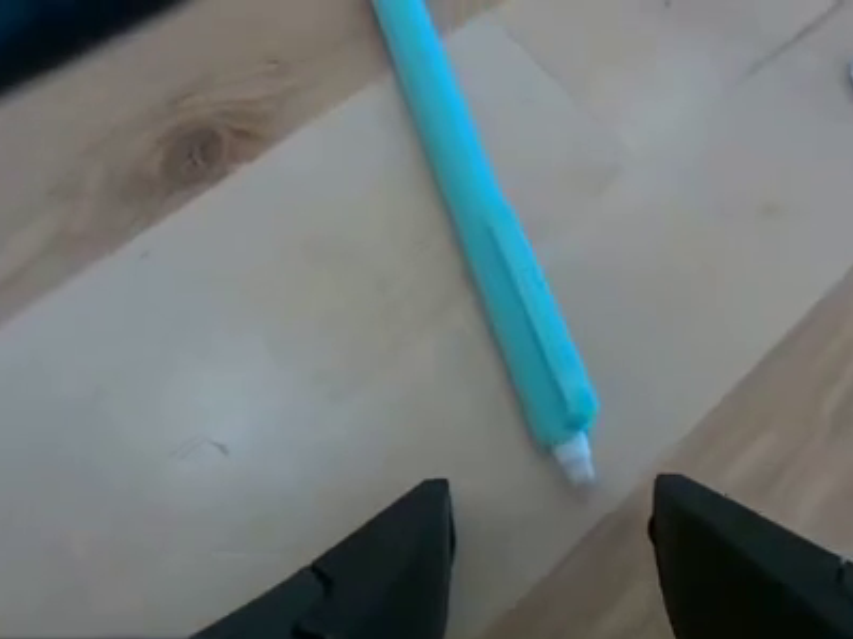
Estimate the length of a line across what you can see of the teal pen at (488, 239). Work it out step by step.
Real size ≈ 1.1 cm
Edges: (460, 251), (521, 226)
Size in pixels = √((521 - 460)² + (251 - 226)²) = 66 px
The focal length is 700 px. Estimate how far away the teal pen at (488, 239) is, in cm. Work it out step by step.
Depth = focal length · real size / size in pixels = 700 · 1.1 / 66 = 11.7 cm
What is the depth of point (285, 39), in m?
0.129
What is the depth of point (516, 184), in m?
0.128
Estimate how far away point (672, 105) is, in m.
0.138
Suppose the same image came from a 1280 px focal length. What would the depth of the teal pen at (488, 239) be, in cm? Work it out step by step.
Depth = focal length · real size / size in pixels = 1280 · 1.1 / 66 = 21.3 cm
